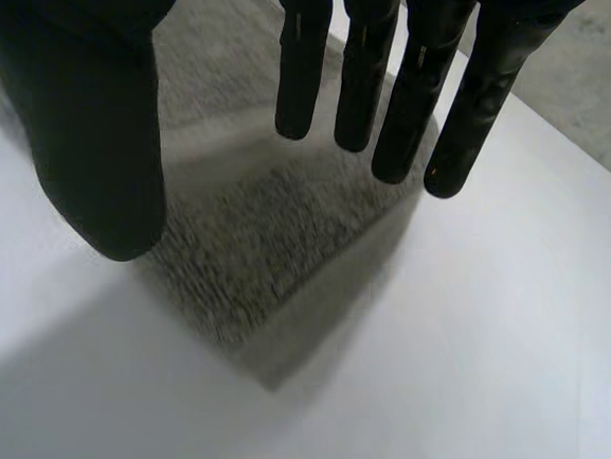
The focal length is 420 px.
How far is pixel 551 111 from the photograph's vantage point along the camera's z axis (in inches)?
21.88

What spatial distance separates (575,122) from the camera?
547 millimetres

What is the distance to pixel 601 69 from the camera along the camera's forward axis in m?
0.510

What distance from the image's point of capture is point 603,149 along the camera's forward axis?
54.5cm

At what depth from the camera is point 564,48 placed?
51.9 centimetres

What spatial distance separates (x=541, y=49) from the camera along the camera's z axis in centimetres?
53.0

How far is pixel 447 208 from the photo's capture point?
10.43 inches

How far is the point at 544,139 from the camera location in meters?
0.481
